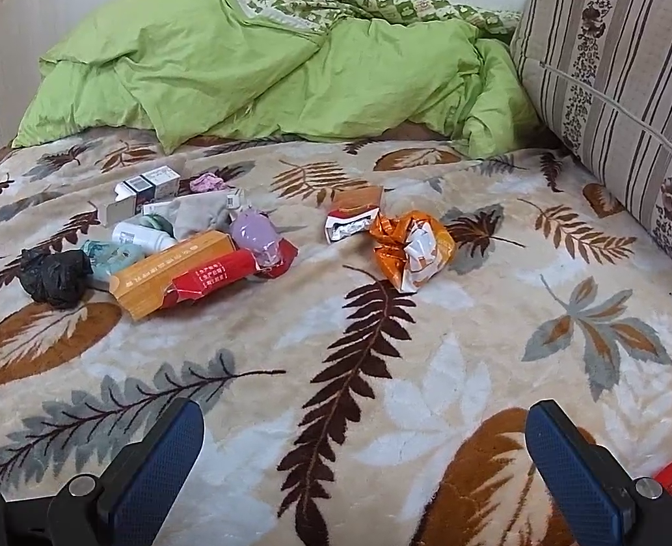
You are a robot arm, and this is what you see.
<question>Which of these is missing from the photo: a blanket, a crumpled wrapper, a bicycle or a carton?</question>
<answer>Bicycle</answer>
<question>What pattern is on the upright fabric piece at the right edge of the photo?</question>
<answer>It has dark vertical stripes with bands of floral designs.</answer>
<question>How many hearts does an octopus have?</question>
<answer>An octopus has three hearts.</answer>
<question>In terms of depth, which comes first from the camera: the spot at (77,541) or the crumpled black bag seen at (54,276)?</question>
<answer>spot at (77,541)</answer>
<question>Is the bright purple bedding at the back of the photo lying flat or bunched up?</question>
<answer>Bunched up, but it's green, not purple.</answer>
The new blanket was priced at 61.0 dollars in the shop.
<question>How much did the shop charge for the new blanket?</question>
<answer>61.0 dollars</answer>
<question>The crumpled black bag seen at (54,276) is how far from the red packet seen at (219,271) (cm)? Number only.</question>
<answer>15</answer>
